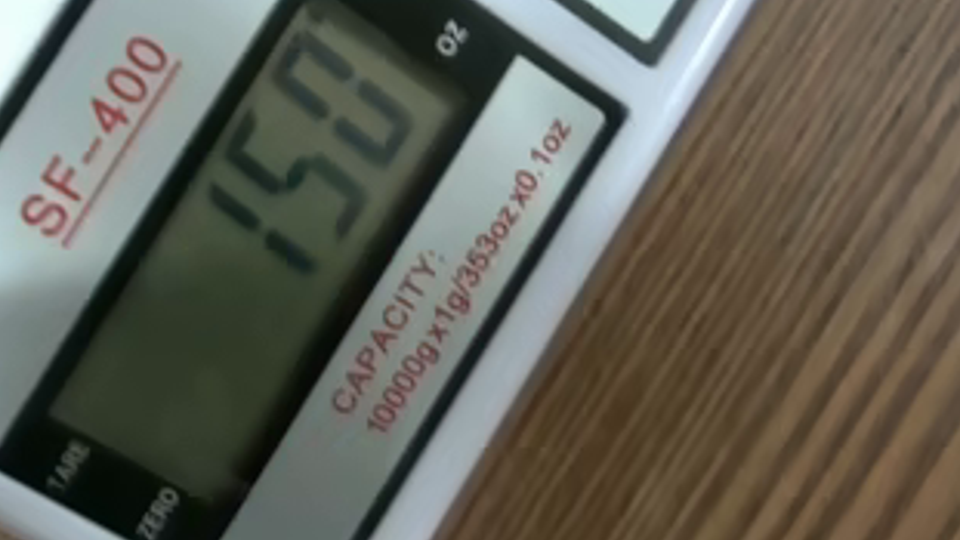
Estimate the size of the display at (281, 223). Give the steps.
Physical size ≈ 5.1 cm
Edge pixels: (137, 462), (391, 42)
Size in pixels = √((391 − 137)² + (462 − 42)²) = 491 px
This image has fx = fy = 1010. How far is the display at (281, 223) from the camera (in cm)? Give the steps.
Depth = focal length × physical size ÷ size in pixels = 1010 × 5.1 ÷ 491 = 10.5 cm
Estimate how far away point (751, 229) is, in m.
0.130
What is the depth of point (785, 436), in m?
0.131
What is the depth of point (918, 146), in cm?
13.2
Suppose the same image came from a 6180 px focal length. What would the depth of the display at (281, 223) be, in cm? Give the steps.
Depth = focal length × physical size ÷ size in pixels = 6180 × 5.1 ÷ 491 = 64.2 cm
